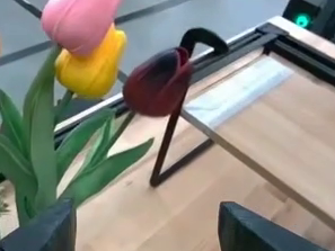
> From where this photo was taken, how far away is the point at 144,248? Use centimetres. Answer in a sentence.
In this image, the depth of the point at 144,248 is roughly 44.0cm.
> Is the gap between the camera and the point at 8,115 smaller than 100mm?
no
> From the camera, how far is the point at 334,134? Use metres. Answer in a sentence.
Relative to the camera, the point at 334,134 sits at a depth of 0.444m.
